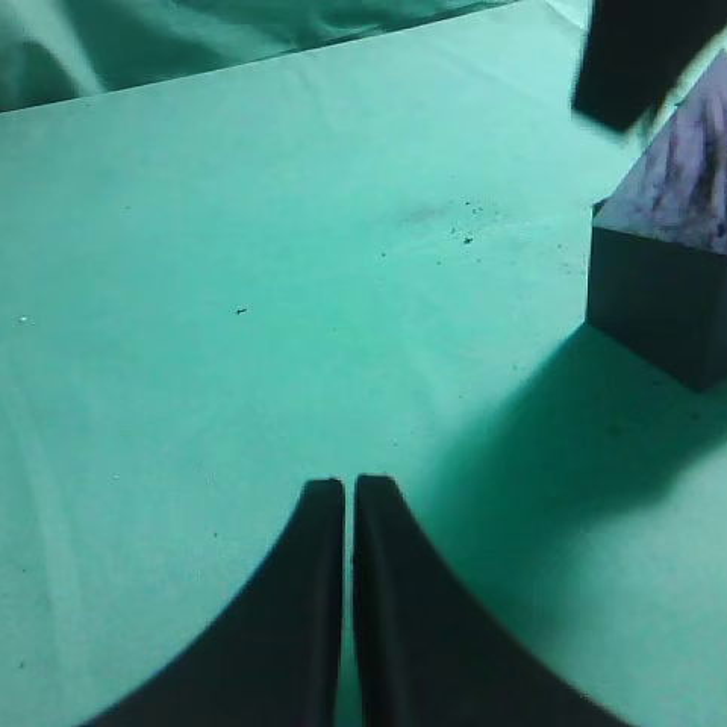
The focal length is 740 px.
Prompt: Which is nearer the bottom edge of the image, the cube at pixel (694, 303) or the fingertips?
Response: The fingertips are nearer the bottom of the image than the cube at pixel (694, 303).

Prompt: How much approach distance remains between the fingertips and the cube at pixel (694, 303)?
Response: Moving straight along its axis, the tool tip reaches the level of the cube at pixel (694, 303) after 11.9 cm.

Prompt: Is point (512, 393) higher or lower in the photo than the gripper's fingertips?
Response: In the photo, point (512, 393) appears higher than the gripper's fingertips.

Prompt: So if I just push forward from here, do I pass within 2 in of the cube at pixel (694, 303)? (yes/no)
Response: no

